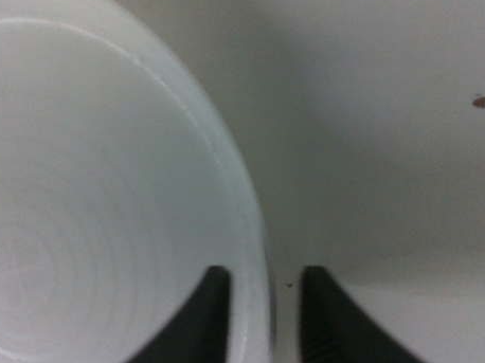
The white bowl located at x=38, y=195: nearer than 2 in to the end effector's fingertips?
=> No.
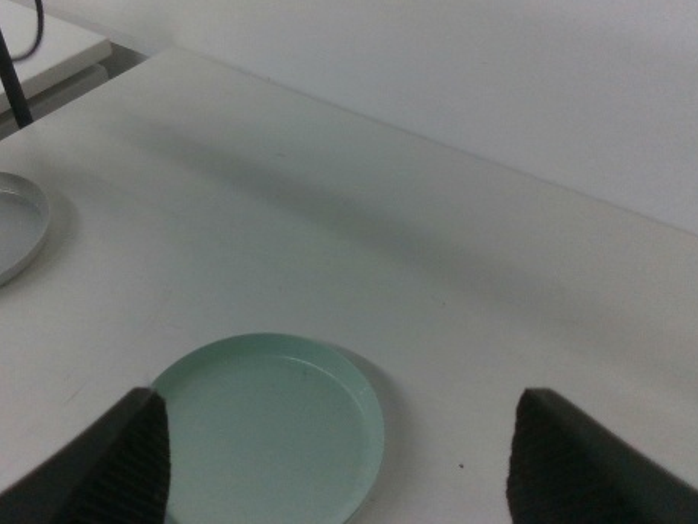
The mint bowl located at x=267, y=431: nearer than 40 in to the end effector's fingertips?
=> Yes.
